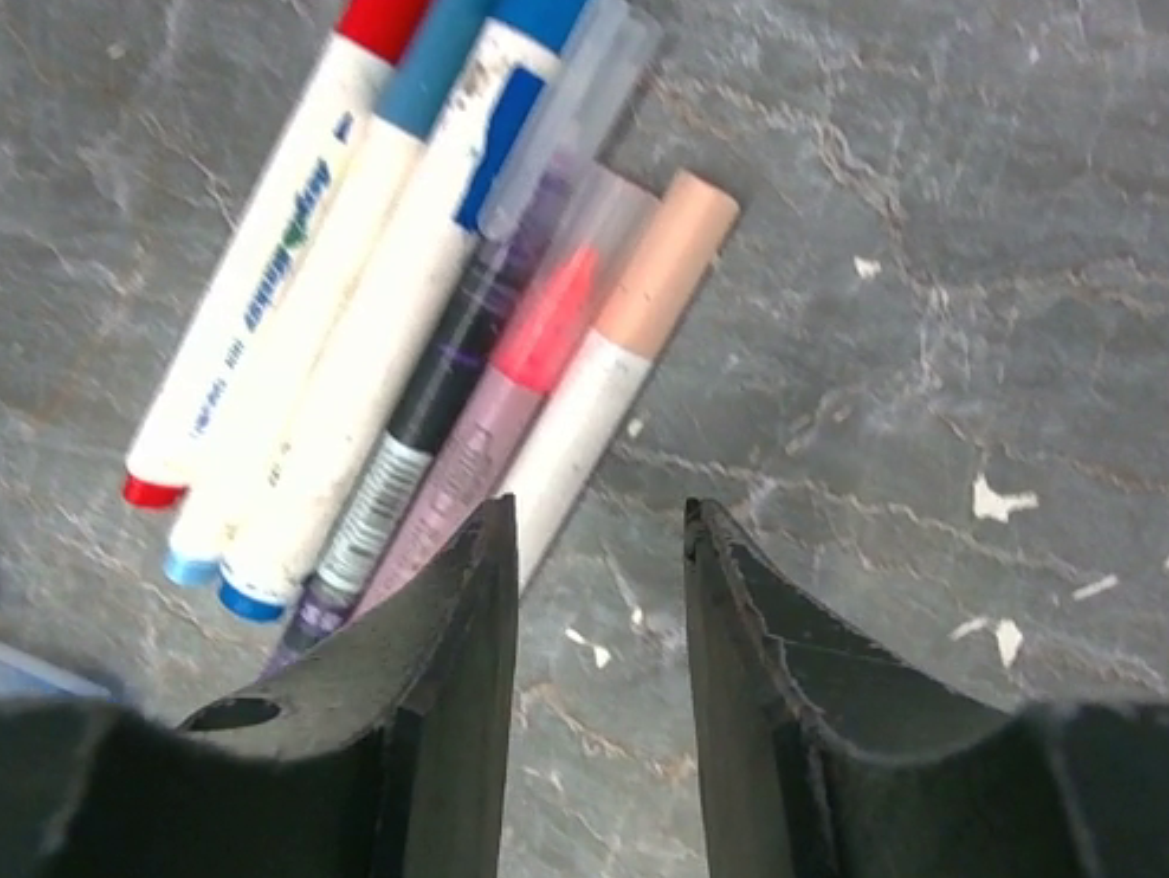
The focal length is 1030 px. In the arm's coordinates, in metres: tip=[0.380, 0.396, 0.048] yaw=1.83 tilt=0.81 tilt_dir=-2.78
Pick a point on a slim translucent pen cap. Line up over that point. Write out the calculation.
Slim translucent pen cap: at (606, 216)
Spot straight below the gripper: (625, 481)
Offset right in the image ~ -0.002 m
Offset up in the image ~ 0.046 m
Image right, in the arm's axes = (cos(yaw), sin(yaw)) = (cos(1.83), sin(1.83)) = (-0.256, 0.967)
Image up, in the arm's axes = (-sin(yaw), cos(yaw)) = (-0.967, -0.256)
Move = offset right * image right + offset up * image up = -0.002 * (-0.256, 0.967) + 0.046 * (-0.967, -0.256) = (-0.044, -0.014) m
New position = tip + move = (0.380, 0.396) + (-0.044, -0.014) = (0.336, 0.382) m
Length of the move = sqrt((-0.044)**2 + (-0.014)**2) = 0.046 m
Lined up already (within 0.02 m)? 0.046 >= 0.02, so no
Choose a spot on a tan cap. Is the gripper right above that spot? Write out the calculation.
Tan cap: at (689, 223)
Spot straight below the gripper: (625, 481)
Offset right in the image ~ 0.012 m
Offset up in the image ~ 0.045 m
Image right, in the arm's axes = (cos(yaw), sin(yaw)) = (cos(1.83), sin(1.83)) = (-0.256, 0.967)
Image up, in the arm's axes = (-sin(yaw), cos(yaw)) = (-0.967, -0.256)
Move = offset right * image right + offset up * image up = 0.012 * (-0.256, 0.967) + 0.045 * (-0.967, -0.256) = (-0.047, 0.000) m
New position = tip + move = (0.380, 0.396) + (-0.047, 0.000) = (0.333, 0.396) m
Length of the move = sqrt((-0.047)**2 + 0.000**2) = 0.047 m
Lined up (within 0.02 m)? 0.047 >= 0.02, so no
